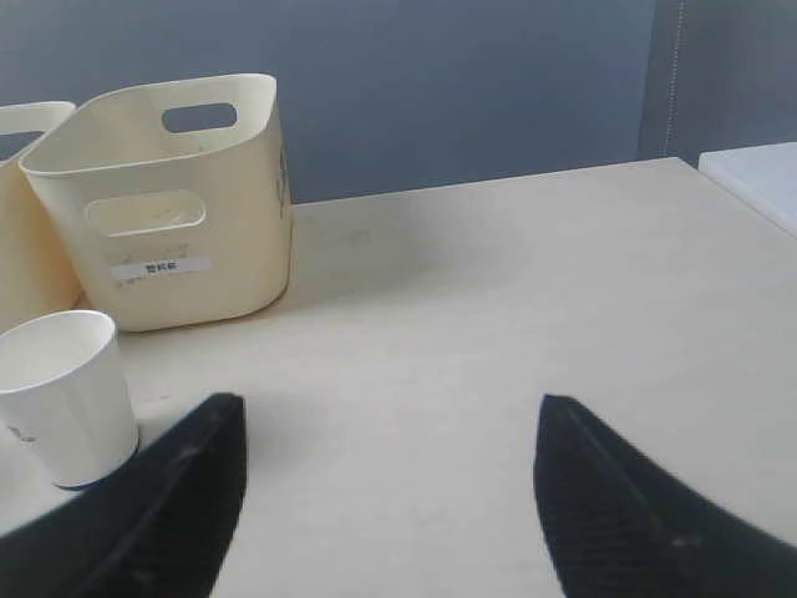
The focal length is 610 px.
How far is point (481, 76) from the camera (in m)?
0.939
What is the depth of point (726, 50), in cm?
83.9
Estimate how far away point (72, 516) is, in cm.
7.5
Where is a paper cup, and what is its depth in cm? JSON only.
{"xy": [69, 393], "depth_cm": 32.1}
